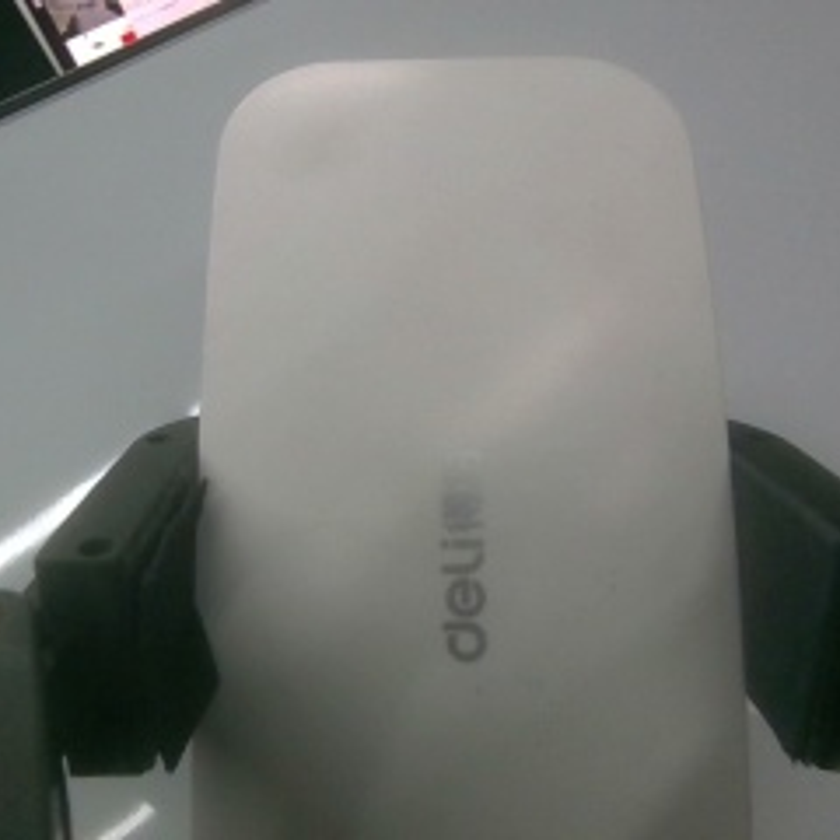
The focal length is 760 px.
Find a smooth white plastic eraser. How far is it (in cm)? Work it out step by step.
Location: (467, 586)
Endpoints: (204, 449), (726, 449)
Size in pixels = 726 - 204 = 522 px
Physical size ≈ 6.0 cm
Distance = focal length * physical size / size in pixels = 760 * 6.0 / 522 = 8.7 cm
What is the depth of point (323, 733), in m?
0.083
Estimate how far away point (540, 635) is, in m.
0.082
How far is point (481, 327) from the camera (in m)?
0.089
